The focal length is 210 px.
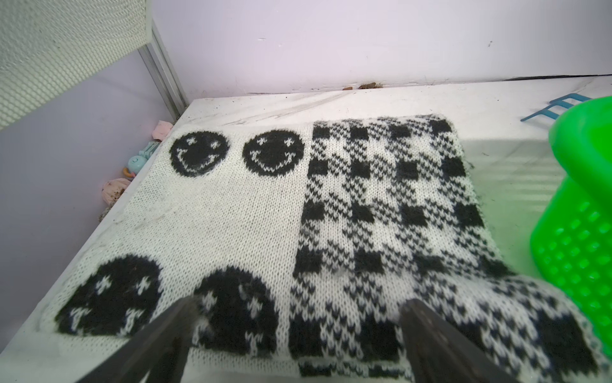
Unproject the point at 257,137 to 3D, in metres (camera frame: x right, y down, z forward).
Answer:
(-0.048, -0.051, 0.226)

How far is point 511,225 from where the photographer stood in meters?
0.194

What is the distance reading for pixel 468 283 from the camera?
0.112m

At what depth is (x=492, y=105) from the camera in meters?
0.316

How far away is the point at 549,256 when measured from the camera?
152 mm

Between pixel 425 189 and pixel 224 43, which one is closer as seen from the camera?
pixel 425 189

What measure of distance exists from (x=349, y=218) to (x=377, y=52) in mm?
316

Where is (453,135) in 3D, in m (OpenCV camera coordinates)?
(0.136, -0.045, 0.193)

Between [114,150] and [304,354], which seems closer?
[304,354]

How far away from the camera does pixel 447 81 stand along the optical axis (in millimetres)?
370

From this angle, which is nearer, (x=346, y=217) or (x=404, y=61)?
(x=346, y=217)

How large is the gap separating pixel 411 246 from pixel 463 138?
0.214m

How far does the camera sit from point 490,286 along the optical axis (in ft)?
0.356

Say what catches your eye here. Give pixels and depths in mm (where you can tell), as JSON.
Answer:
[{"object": "black-and-white knitted scarf", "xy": [364, 199], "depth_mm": 174}, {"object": "basket", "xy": [582, 231]}]

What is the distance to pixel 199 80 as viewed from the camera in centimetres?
41.1

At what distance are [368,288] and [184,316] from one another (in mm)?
92

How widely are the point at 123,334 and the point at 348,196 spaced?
0.559ft

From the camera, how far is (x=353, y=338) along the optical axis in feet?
0.348
